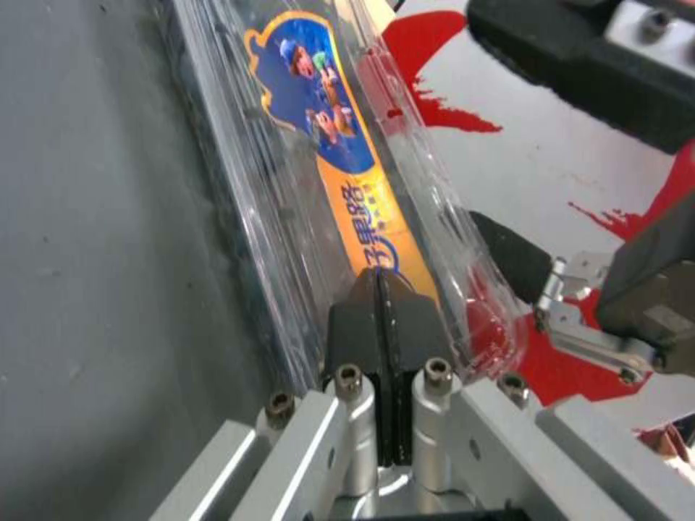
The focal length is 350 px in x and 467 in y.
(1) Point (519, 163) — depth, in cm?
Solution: 23.0
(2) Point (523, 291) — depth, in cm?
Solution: 21.9
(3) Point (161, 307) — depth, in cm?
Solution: 11.3
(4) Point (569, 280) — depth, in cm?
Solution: 17.8
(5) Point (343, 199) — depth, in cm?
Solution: 14.5
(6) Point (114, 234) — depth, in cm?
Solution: 11.1
